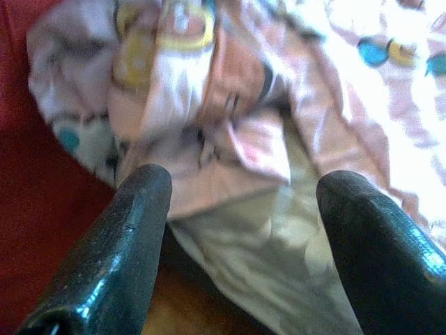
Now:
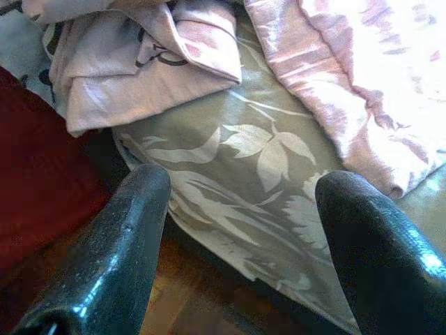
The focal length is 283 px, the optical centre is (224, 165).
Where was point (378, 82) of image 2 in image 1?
[411, 183]
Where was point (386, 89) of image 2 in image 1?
[419, 192]
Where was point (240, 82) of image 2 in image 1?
[289, 181]
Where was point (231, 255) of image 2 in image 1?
[268, 320]
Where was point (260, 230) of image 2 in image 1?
[300, 304]
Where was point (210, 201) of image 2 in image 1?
[254, 275]
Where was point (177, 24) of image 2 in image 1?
[237, 134]
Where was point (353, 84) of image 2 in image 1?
[390, 185]
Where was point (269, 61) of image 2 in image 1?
[313, 160]
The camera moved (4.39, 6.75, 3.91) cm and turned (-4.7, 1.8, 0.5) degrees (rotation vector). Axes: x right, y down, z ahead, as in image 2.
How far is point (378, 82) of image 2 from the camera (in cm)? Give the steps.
Match in image 1: (411, 183)
Lens distortion: small
With the camera's turn undone = (411, 183) rotated by (4.7, -1.8, -0.5) degrees = (398, 158)
Shift in y = 158 - 82 = 76 px
Pixels from centre = 158 - 165 = -7 px
Depth = (focal length × move down - pixels from centre × move ahead) / shift = (283 × 6.75 - (-7) × 3.91) / 76 = (1910.25 - (-27.37)) / 76 = 1937.62 / 76 = 25.5 cm
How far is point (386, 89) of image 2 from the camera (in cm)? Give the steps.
Match in image 1: (419, 192)
Lens distortion: small
With the camera's turn undone = (419, 192) rotated by (4.7, -1.8, -0.5) degrees = (406, 167)
Shift in y = 167 - 89 = 78 px
Pixels from centre = 167 - 165 = 2 px
Depth = (focal length × move down - pixels from centre × move ahead) / shift = (283 × 6.75 - 2 × 3.91) / 78 = (1910.25 - 7.82) / 78 = 1902.43 / 78 = 24.4 cm
